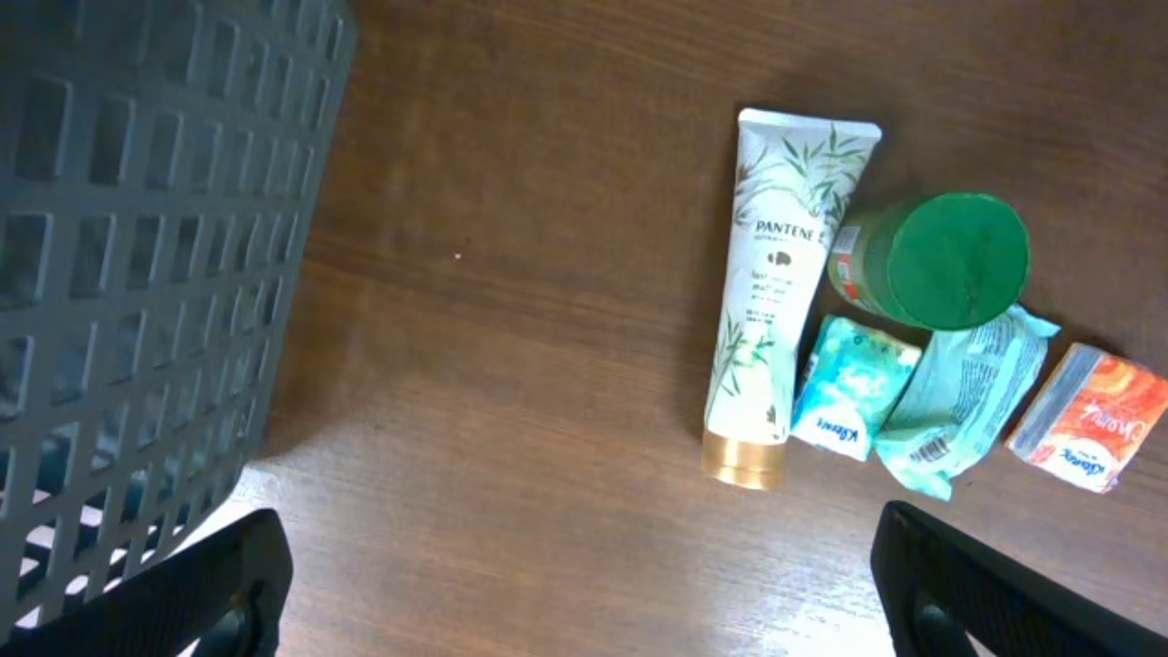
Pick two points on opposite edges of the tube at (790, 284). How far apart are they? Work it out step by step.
Real span ~ 21.0 cm
Edge pixels: (766, 488), (810, 120)
Span in the image = sqrt((810 - 766)**2 + (488 - 120)**2) = 371 px
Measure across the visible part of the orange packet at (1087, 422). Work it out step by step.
Real span ~ 7.0 cm
Edge pixels: (1054, 473), (1128, 362)
Span in the image = sqrt((1128 - 1054)**2 + (473 - 362)**2) = 133 px
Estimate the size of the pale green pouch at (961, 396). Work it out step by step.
Real span ~ 11.8 cm
Edge pixels: (911, 487), (1012, 307)
Span in the image = sqrt((1012 - 911)**2 + (487 - 307)**2) = 206 px
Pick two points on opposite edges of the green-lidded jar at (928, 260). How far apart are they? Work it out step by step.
Real span ~ 6.0 cm
Edge pixels: (928, 199), (928, 327)
Span in the image = 327 - 199 = 128 px
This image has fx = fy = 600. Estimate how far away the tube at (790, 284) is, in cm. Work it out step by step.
Distance from the camera = focal length * real span / span in the image = 600 * 21.0 / 371 = 34.0 cm
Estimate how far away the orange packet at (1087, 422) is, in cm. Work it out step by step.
Distance from the camera = focal length * real span / span in the image = 600 * 7.0 / 133 = 31.6 cm
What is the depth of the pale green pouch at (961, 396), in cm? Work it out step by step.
Distance from the camera = focal length * real span / span in the image = 600 * 11.8 / 206 = 34.4 cm
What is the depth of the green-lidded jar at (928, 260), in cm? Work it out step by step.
Distance from the camera = focal length * real span / span in the image = 600 * 6.0 / 128 = 28.1 cm
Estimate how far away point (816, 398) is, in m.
0.343
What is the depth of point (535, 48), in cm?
34.9
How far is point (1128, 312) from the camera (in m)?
0.356
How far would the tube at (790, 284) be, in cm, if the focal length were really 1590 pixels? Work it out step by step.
Distance from the camera = focal length * real span / span in the image = 1590 * 21.0 / 371 = 90.0 cm
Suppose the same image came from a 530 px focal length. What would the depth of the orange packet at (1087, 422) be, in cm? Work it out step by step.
Distance from the camera = focal length * real span / span in the image = 530 * 7.0 / 133 = 27.9 cm
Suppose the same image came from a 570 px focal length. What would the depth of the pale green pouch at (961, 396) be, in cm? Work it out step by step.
Distance from the camera = focal length * real span / span in the image = 570 * 11.8 / 206 = 32.7 cm
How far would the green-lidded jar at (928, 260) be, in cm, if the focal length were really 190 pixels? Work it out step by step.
Distance from the camera = focal length * real span / span in the image = 190 * 6.0 / 128 = 8.9 cm
